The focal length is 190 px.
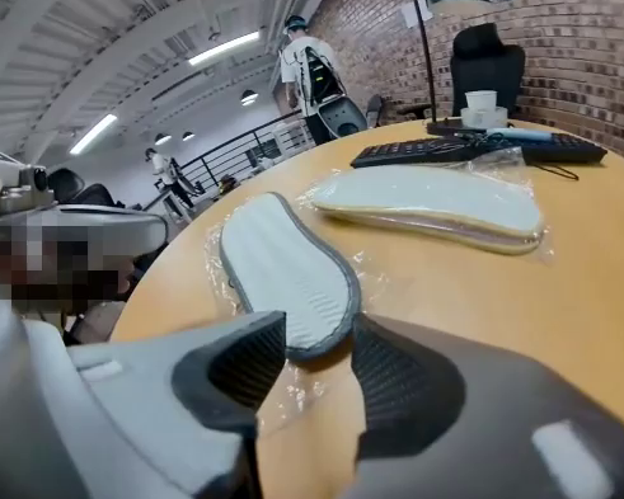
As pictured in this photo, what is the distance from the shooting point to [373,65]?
5.068 ft

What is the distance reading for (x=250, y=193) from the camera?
49.4cm

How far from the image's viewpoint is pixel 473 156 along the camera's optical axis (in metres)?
0.19

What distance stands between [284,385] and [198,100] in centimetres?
568.8

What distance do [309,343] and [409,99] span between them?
230.2 centimetres

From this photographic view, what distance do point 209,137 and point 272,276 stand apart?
534.8cm

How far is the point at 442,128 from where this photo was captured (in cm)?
33.5

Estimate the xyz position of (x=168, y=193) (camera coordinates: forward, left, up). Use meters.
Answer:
(2.337, 2.100, 0.745)

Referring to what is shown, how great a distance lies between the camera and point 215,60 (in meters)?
2.65

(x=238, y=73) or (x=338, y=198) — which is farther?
(x=238, y=73)

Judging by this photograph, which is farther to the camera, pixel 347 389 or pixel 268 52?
pixel 268 52

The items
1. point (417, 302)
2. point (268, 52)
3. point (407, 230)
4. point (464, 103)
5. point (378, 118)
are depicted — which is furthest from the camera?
point (268, 52)

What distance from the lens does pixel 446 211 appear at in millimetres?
146

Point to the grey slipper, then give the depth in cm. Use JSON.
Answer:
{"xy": [284, 264], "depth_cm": 17.0}

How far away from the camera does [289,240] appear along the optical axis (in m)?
0.19

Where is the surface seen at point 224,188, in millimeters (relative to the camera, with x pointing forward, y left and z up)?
(3846, 1938, 1293)

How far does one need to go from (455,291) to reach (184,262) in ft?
1.30

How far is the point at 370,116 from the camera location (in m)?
2.04
